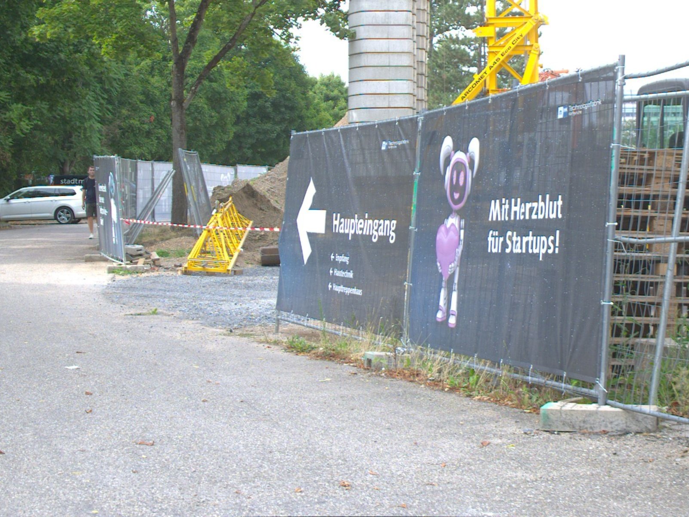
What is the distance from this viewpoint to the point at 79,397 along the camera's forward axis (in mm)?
10328

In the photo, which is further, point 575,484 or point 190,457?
point 190,457

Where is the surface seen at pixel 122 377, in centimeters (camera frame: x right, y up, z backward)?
(-174, -92, -1153)

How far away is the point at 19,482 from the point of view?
7.33 m

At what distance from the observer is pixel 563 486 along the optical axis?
7028 mm

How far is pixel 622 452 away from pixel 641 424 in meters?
0.34

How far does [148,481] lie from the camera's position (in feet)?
24.2

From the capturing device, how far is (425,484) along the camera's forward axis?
285 inches

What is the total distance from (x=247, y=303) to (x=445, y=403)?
10007 mm

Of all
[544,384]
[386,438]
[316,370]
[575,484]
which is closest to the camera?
[575,484]

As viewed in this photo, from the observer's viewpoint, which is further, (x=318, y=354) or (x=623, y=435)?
(x=318, y=354)

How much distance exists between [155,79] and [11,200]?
15.4 metres

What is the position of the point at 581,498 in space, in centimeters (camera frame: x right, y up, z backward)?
(109, -109, -678)

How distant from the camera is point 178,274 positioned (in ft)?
79.5

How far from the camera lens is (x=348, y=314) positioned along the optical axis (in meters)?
12.6

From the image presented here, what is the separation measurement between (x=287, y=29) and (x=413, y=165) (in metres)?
23.5

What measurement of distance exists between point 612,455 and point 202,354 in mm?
6127

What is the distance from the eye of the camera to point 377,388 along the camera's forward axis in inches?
421

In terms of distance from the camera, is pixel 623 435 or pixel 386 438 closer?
pixel 623 435

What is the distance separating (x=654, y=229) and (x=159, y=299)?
10.8 meters

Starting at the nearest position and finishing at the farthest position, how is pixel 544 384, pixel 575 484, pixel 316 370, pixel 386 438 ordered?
pixel 575 484 → pixel 386 438 → pixel 544 384 → pixel 316 370

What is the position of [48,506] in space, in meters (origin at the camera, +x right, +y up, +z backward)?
(-1.36, -1.13, -6.79)

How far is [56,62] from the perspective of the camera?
44191mm
